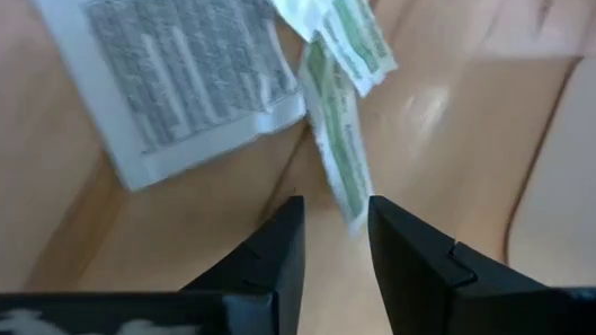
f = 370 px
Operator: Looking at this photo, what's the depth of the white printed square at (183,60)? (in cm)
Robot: 8.6
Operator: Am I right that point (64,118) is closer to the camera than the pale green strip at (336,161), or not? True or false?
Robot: true
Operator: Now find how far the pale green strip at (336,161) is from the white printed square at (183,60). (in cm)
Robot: 5.2
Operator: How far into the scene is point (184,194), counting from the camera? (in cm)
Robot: 9.4
